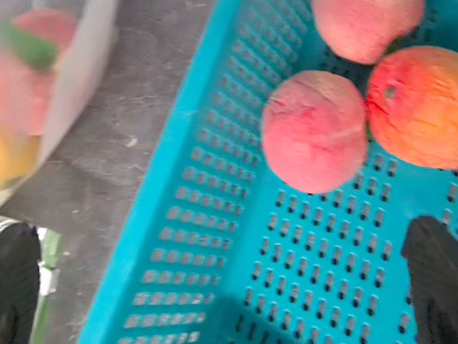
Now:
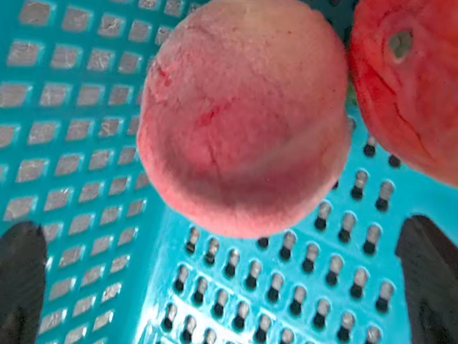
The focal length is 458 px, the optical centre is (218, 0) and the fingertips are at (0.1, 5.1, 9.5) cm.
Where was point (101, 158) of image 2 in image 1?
[238, 148]
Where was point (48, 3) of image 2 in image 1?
[235, 61]
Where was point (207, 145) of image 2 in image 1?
[306, 124]
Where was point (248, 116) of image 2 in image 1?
[324, 115]
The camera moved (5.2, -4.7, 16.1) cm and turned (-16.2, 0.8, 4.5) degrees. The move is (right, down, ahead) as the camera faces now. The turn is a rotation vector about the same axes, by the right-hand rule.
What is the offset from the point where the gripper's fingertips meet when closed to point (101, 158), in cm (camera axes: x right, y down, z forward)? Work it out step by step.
Same point in image 1: (238, 148)
Lens distortion: small
Without the rotation = (238, 148) rotated by (16.2, -0.8, -4.5) degrees = (237, 12)
Disparity in y = 12 - 158 = -146 px
Pixels from centre = 12 - 0 = 12 px
Depth = (focal length * move down - pixels from centre * move ahead) / disparity = (458 * (-4.7) - 12 * 16.1) / (-146) = (-2152.6 - 193.2) / (-146) = -2345.8 / (-146) = 16.1 cm
Right of the camera ≈ -4.1 cm
Down from the camera ≈ 5.2 cm
From the fingertips = (right, down, depth) - fingertips = (-4.1, 5.2, 16.1) - (0.1, 5.1, 9.5) = (-4.2, 0.1, 6.6) cm
If I closed now, would that point be between the fingertips? no
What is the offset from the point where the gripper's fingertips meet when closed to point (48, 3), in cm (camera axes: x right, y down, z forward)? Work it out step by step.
Same point in image 1: (235, 61)
Lens distortion: small
Without the rotation = (235, 61) rotated by (16.2, -0.8, -4.5) degrees = (228, -71)
Disparity in x = 228 - 48 = 180 px
Pixels from centre = 228 - 218 = 10 px
Depth = (focal length * move right - pixels from centre * move ahead) / disparity = (458 * 5.2 - 10 * 16.1) / 180 = (2381.6 - 161) / 180 = 2220.6 / 180 = 12.3 cm
Right of the camera = (x - centre x) * depth / focal length = (48 - 218) * 12.3 / 458 = -4.6 cm
Down from the camera = (y - centre y) * depth / focal length = (3 - 0) * 12.3 / 458 = 0.1 cm
From the fingertips = (right, down, depth) - fingertips = (-4.6, 0.1, 12.3) - (0.1, 5.1, 9.5) = (-4.7, -5.0, 2.8) cm
If I closed now, would that point be between the fingertips? no
